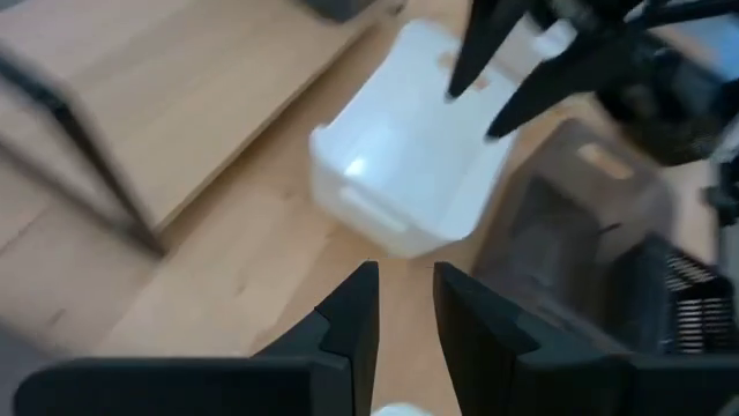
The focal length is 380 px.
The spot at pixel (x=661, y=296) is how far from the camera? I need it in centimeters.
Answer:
Roughly 35.1 centimeters.
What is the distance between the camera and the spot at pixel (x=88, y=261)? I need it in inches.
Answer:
The spot at pixel (x=88, y=261) sits about 10.8 inches away.
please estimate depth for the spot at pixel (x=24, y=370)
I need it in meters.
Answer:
Its depth is about 0.241 meters.
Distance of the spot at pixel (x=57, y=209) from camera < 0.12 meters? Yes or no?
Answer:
No
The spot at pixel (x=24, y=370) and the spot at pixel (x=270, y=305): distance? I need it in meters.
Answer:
My estimate is 0.158 meters.
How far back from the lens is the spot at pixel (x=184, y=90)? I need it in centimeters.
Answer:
30.4 centimeters from the camera.
